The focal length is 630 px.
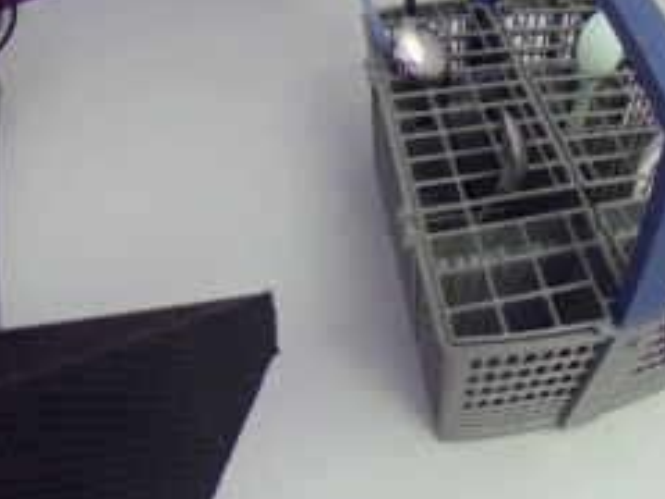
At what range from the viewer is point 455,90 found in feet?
0.972

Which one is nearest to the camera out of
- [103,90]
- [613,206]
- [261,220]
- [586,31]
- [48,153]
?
[613,206]

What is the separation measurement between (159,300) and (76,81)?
258 mm

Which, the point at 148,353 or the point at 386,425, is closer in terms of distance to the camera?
the point at 148,353

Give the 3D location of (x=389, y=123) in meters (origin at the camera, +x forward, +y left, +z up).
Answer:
(0.288, -0.026, 0.058)

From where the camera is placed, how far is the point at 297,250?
0.398m

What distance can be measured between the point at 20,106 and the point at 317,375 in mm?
373

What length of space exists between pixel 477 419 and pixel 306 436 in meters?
0.094

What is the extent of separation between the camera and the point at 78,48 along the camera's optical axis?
556 millimetres

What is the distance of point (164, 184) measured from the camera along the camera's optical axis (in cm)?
44.2

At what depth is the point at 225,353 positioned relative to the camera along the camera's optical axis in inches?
3.65

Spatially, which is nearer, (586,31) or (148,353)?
(148,353)

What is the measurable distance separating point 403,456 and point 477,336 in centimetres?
12.5

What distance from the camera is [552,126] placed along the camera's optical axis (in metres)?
0.275

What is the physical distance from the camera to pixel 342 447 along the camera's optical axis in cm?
32.1

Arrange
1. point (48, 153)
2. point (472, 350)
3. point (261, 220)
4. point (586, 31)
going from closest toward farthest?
point (472, 350)
point (586, 31)
point (261, 220)
point (48, 153)

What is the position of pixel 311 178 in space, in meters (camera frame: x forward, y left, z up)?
(0.433, 0.015, 0.048)

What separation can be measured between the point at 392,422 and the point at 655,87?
226 millimetres

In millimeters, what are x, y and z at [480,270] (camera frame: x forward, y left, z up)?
(235, -56, -8)

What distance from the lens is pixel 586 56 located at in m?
0.282

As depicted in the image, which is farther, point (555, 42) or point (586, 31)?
point (555, 42)

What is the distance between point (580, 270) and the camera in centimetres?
23.0

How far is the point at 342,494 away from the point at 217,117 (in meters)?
0.298
